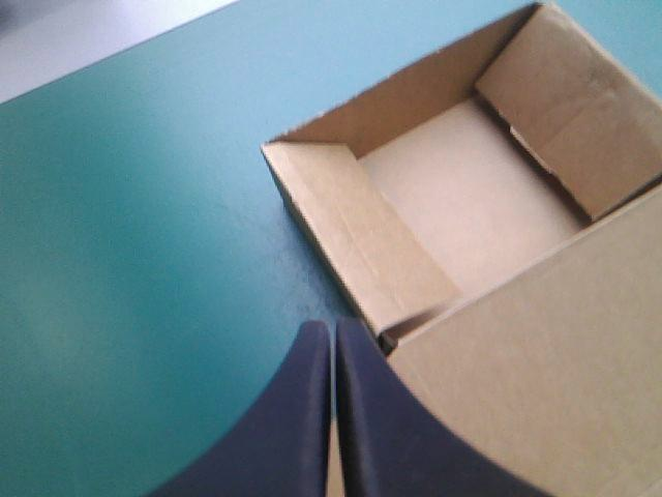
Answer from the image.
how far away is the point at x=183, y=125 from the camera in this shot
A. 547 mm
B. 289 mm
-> A
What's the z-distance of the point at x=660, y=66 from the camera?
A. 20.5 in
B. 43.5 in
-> A
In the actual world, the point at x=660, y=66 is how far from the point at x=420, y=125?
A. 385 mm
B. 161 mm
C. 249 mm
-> C
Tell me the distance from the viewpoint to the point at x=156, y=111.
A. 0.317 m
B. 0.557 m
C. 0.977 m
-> B
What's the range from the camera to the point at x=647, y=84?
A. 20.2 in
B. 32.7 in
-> A
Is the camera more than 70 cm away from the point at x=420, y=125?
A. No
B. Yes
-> A
